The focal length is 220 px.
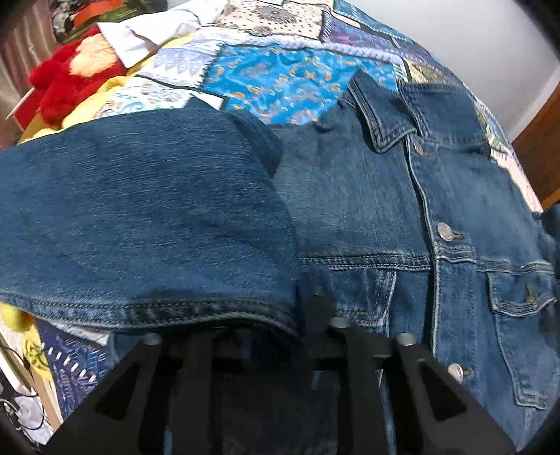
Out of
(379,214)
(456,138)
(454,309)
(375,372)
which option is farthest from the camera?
(456,138)

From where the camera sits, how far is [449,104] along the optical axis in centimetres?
17.5

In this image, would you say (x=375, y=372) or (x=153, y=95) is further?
(x=153, y=95)

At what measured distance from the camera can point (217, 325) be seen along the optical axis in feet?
0.242

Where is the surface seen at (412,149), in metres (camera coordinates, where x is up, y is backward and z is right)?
(0.077, -0.182, 0.133)

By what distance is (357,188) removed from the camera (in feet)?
0.566

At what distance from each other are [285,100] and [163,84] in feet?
0.477

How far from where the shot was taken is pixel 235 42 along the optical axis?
0.239m

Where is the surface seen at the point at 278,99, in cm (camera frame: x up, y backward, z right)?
(15.1, -22.9, -0.1)

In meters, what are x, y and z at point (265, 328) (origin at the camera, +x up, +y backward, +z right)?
(-0.040, -0.080, -0.006)

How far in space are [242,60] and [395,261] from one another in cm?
28.0

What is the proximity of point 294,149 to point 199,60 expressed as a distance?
0.604 feet

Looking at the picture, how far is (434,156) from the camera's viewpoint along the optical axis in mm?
183

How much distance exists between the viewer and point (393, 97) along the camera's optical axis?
19.5 cm

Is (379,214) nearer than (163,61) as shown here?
Yes

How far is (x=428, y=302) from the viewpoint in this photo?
0.360 ft

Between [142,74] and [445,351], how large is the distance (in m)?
0.372

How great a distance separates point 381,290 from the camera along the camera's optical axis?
4.86 inches

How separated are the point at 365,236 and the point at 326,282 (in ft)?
0.140

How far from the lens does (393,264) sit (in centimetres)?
12.9

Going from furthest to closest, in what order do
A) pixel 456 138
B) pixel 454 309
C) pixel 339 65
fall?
pixel 339 65 → pixel 456 138 → pixel 454 309

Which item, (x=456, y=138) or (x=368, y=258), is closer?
(x=368, y=258)

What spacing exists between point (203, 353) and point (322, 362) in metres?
0.040
